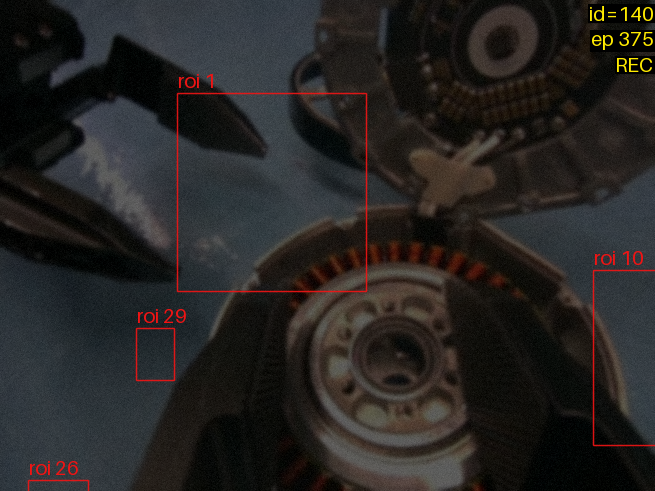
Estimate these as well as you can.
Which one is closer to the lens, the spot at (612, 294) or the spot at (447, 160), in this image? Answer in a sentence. Weighing the spot at (612, 294) against the spot at (447, 160) for camera distance, the nearer is the spot at (447, 160).
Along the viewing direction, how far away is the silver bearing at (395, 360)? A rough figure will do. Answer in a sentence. The distance between the lens and the silver bearing at (395, 360) is 109 millimeters.
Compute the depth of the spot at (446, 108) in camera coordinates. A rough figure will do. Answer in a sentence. In this image, the depth of the spot at (446, 108) is roughly 115 millimeters.
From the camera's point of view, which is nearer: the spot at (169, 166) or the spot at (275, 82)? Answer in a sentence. Between the spot at (169, 166) and the spot at (275, 82), the one closer to the camera is the spot at (169, 166).
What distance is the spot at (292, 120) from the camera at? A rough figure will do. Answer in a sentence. Judging by eye, the spot at (292, 120) is 191 millimeters from the camera.
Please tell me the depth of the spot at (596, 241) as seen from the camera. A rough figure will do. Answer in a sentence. The distance from the camera to the spot at (596, 241) is 151 millimeters.
